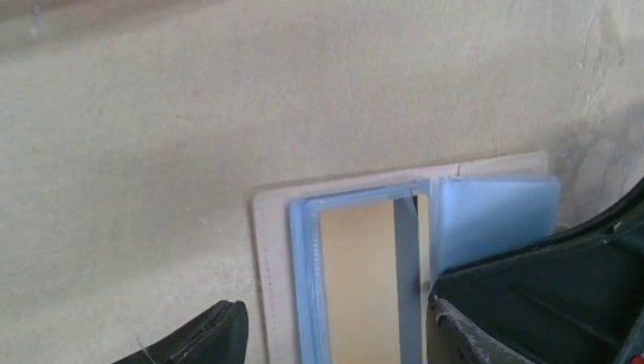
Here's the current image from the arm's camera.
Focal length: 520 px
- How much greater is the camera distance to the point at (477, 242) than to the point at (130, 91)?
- ~6.5 cm.
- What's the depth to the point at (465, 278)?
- ~22.4 cm.
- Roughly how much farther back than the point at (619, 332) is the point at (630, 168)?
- ~11.1 cm.
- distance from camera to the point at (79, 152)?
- ~18.4 cm.
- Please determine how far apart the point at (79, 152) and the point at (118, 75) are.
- ~3.0 cm.
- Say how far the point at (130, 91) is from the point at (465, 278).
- ~15.5 cm.
